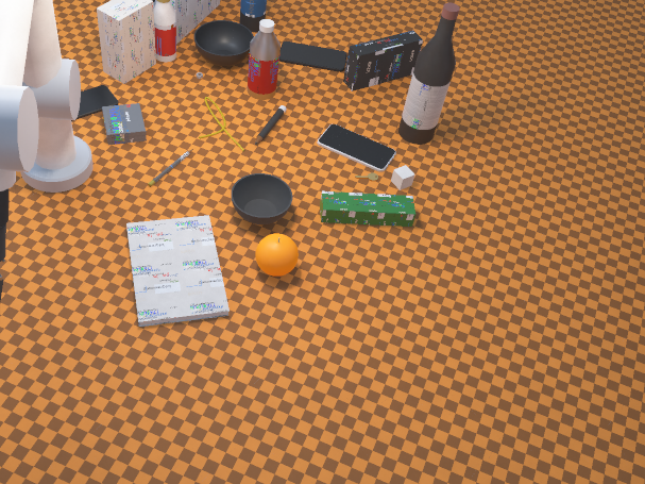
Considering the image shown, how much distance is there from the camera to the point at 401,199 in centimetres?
149.2

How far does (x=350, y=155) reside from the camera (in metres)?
1.597

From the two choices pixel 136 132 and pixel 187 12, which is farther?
pixel 187 12

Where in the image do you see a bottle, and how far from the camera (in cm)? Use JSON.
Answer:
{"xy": [264, 62], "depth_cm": 161.9}

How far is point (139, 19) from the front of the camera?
1.606m

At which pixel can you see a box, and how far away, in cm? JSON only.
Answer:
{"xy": [126, 35], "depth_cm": 159.7}

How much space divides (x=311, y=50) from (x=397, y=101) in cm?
24.4

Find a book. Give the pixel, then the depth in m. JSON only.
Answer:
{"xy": [175, 270], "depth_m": 1.338}

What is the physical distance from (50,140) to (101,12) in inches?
13.54

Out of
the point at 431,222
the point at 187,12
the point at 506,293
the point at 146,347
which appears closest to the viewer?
the point at 146,347

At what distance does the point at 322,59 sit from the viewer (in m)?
1.802

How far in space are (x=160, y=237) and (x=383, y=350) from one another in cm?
44.1

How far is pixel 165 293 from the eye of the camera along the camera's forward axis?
51.33 inches

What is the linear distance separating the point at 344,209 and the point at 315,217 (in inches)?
2.49

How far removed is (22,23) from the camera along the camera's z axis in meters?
1.016

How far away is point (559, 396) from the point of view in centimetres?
128.6

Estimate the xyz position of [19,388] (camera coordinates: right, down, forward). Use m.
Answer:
(-0.464, 0.225, 1.167)

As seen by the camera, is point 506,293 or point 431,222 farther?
point 431,222

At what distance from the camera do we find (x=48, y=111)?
131.5cm

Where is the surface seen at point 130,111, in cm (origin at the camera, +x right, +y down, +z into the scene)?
(-39.1, -26.6, 157.5)
